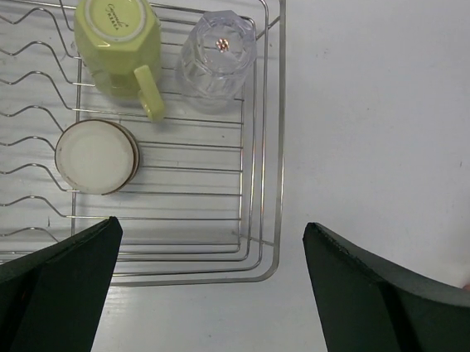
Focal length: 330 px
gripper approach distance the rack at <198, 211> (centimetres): 16.0
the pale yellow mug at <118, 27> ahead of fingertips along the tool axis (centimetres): 18.9
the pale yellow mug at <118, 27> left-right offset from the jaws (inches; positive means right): -3.3
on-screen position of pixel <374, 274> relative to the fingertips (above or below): below
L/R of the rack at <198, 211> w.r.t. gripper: left
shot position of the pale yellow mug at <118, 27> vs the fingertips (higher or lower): higher
